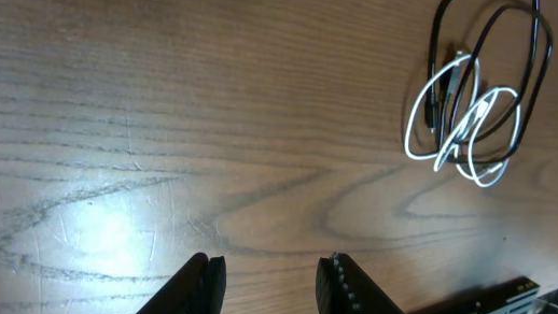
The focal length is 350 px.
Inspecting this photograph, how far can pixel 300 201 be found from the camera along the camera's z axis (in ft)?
0.876

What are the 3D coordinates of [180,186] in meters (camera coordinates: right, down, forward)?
(-0.061, 0.018, 0.214)

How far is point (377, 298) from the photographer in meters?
0.070

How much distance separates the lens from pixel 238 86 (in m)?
0.209

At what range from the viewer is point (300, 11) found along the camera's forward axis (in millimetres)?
209

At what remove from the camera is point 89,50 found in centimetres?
16.5

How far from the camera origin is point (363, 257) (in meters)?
0.333

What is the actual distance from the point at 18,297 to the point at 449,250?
408 millimetres

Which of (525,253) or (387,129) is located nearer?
(387,129)

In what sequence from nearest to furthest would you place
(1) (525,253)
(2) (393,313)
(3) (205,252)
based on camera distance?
(2) (393,313) → (3) (205,252) → (1) (525,253)

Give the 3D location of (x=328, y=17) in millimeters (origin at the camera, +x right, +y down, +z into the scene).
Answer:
(31, -88, 220)

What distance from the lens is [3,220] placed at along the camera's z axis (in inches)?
6.84

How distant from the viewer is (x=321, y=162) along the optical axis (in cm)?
26.3

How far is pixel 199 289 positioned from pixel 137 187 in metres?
0.139

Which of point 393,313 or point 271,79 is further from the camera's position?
point 271,79

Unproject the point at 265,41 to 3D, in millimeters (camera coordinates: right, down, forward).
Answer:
(-8, -69, 206)

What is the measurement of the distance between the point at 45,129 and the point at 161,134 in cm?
5.5

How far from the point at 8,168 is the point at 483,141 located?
0.392m

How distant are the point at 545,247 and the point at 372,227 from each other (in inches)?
16.57

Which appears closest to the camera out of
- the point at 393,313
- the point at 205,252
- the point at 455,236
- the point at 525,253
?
the point at 393,313

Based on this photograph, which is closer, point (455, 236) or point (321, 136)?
point (321, 136)

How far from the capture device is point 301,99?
233 mm
